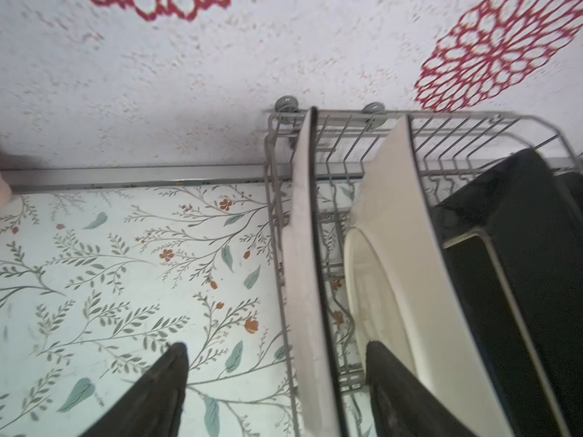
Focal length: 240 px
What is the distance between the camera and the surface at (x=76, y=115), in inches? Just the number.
9.9
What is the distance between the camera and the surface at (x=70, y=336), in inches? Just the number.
9.4
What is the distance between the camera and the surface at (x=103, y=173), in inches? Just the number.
12.4
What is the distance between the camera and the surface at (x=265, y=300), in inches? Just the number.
11.5
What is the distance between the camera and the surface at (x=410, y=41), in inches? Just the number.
10.1
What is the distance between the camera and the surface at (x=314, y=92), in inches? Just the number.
11.4
